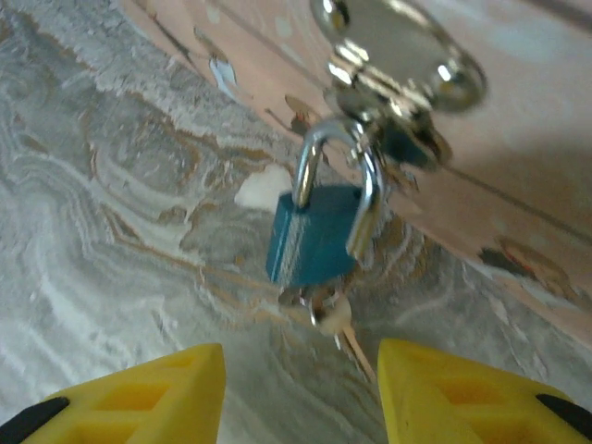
The end effector reaches the padlock at column 324, row 226 with its fingertips after moving 5 mm right, 36 mm up and 4 mm forward.
